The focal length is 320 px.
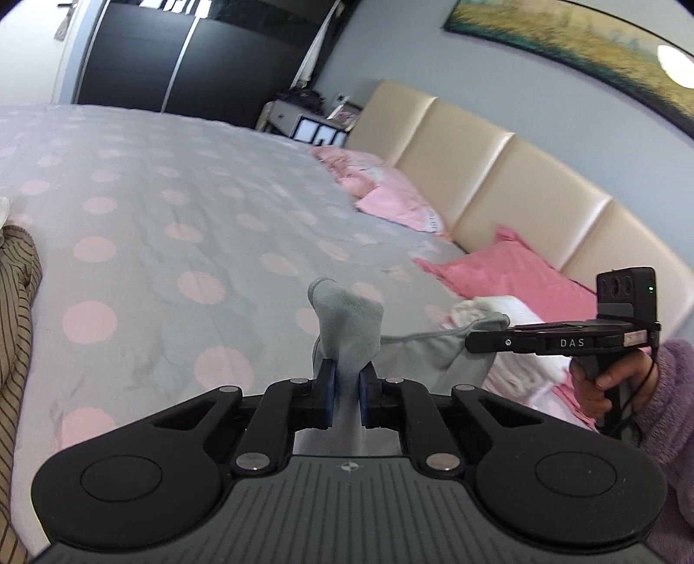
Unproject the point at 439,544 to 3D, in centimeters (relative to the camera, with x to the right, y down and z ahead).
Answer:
(1.4, 3.9, 3.7)

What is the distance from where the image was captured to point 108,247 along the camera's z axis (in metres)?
0.390

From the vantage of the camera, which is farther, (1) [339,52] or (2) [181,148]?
(1) [339,52]

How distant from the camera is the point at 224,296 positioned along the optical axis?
0.443 meters

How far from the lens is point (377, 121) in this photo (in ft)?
5.198

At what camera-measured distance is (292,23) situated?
1730 millimetres

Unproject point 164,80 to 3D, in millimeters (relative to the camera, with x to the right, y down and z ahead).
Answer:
(-1247, -1410, 1575)

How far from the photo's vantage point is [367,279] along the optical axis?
686 mm

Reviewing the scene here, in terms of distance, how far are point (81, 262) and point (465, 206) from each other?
49.90 inches

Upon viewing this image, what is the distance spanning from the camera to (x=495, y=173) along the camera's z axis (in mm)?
1115

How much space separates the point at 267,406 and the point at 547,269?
103.3 cm

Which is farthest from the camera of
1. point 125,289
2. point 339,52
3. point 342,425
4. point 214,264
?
point 339,52

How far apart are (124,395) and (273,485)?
0.298 metres

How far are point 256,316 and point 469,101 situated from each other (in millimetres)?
1410

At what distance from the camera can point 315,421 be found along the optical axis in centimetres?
9.9

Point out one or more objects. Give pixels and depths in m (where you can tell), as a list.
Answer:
- cream headboard (490,174): 1.130 m
- dark wardrobe (182,57): 1.531 m
- small grey garment (351,330): 0.156 m
- purple sleeve (668,391)

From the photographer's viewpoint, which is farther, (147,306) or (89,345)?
(147,306)

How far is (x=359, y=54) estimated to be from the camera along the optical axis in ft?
6.005
